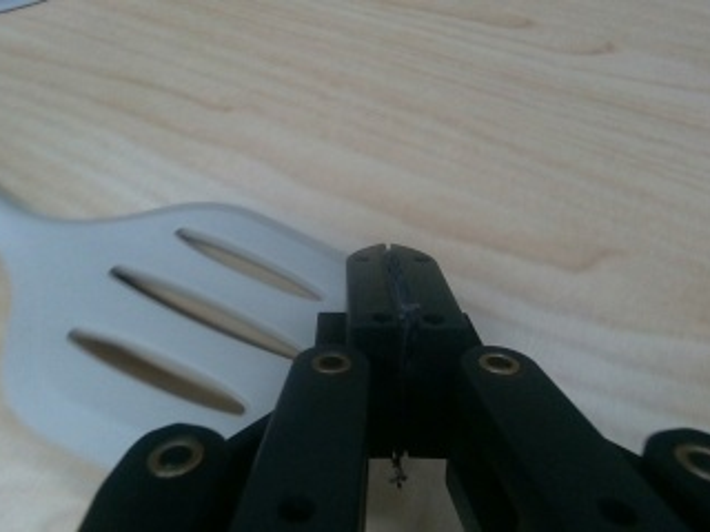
Input: How do the spot at pixel (529,291) and the spatula seen at (145,322) compare, which is closer to the camera? Answer in a sentence.
Output: Of the spot at pixel (529,291) and the spatula seen at (145,322), the one in front from the camera's view is the spatula seen at (145,322).
Input: Relative to the spot at pixel (25,422), how far back does the spot at pixel (453,114) sit? Answer in a sentence.
Output: Depth-wise, the spot at pixel (453,114) exceeds the spot at pixel (25,422) by 57 mm.
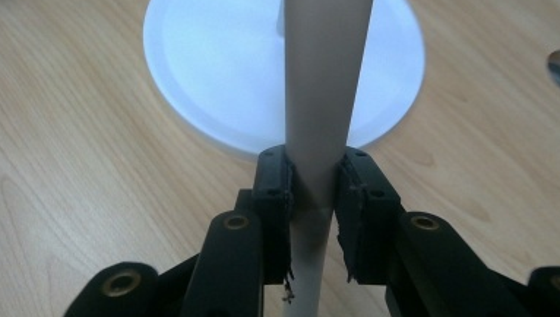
Input: How do the spot at pixel (3,101) and the spot at pixel (165,311) compare, which is closer to the camera? Answer in a sentence.
Output: Of the spot at pixel (3,101) and the spot at pixel (165,311), the one in front from the camera's view is the spot at pixel (165,311).
Input: Relative to the held utensil seen at (325,94), how far back does the spot at pixel (511,214) sit? Answer in a sentence.
Output: Depth-wise, the spot at pixel (511,214) exceeds the held utensil seen at (325,94) by 140 mm.
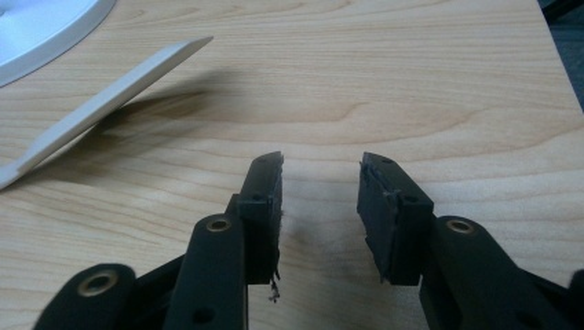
Input: How do the spot at pixel (495,66) and the spot at pixel (302,24) compare, which is closer to the camera? Answer in a sentence.
Output: Of the spot at pixel (495,66) and the spot at pixel (302,24), the one in front from the camera's view is the spot at pixel (495,66).
Input: Relative to the spot at pixel (334,216), how far back does the spot at pixel (53,24) sit? Answer in a sentence.
Output: Depth-wise, the spot at pixel (53,24) exceeds the spot at pixel (334,216) by 118 mm.
